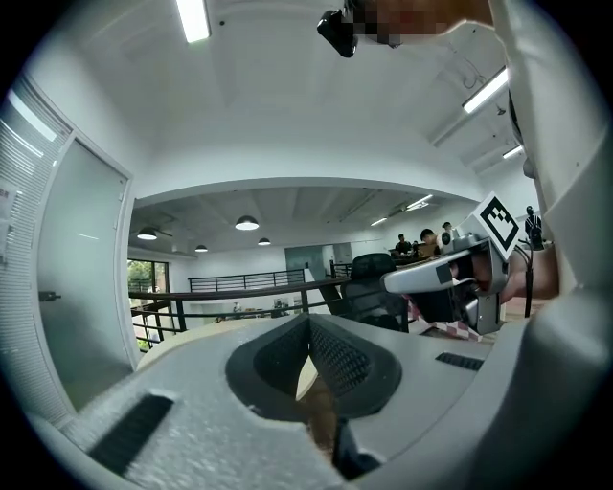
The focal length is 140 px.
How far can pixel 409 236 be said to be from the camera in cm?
631.1

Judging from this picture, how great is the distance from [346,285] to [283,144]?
184.1cm

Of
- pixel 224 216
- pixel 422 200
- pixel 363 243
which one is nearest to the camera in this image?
pixel 422 200

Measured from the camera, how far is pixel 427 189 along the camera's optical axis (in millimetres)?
2061

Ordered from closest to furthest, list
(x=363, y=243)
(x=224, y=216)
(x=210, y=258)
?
(x=224, y=216)
(x=210, y=258)
(x=363, y=243)

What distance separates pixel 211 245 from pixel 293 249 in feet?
14.385

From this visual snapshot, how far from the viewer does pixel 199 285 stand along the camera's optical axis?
6.504 meters

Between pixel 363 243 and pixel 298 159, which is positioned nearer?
pixel 298 159

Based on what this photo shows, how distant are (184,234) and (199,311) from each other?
5.093m

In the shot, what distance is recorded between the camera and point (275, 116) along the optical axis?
170.5cm

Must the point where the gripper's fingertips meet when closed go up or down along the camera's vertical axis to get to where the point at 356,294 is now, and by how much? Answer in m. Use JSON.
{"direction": "down", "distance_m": 0.330}

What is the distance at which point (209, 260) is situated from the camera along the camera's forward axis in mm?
6719

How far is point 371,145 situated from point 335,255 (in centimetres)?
663.6

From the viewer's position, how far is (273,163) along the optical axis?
158.7 cm

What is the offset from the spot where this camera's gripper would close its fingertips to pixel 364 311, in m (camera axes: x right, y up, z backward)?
(0.408, -0.442, -0.845)

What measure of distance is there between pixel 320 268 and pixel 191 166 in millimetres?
7379

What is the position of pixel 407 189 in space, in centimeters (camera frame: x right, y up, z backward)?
(168.5, 91.8, -206.2)

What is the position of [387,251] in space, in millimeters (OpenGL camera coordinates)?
(4581, -441, -7634)

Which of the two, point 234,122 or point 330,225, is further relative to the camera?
point 330,225

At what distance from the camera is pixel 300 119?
1.766 metres

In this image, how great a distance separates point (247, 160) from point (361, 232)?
26.500 ft

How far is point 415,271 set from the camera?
0.134m

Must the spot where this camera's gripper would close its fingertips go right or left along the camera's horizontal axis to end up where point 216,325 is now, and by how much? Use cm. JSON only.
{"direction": "left", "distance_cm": 76.2}

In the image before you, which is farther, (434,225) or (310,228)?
(310,228)

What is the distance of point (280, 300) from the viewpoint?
24.088ft

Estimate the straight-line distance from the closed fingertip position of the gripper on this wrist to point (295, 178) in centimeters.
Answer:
172.6

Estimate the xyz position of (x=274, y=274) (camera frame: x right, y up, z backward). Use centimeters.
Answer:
(-171.7, -161.6, -740.0)
